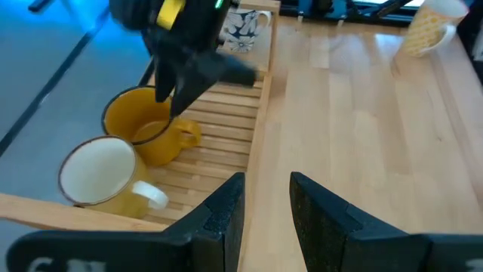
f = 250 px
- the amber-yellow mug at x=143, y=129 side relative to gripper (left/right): left
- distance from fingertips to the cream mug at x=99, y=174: 10.7in
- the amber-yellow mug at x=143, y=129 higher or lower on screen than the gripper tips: higher
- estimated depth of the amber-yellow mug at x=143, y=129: 17.0in
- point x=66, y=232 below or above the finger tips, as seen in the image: below
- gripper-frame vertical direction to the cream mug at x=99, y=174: down
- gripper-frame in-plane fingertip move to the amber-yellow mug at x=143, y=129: left 7.4in, down 3.0in
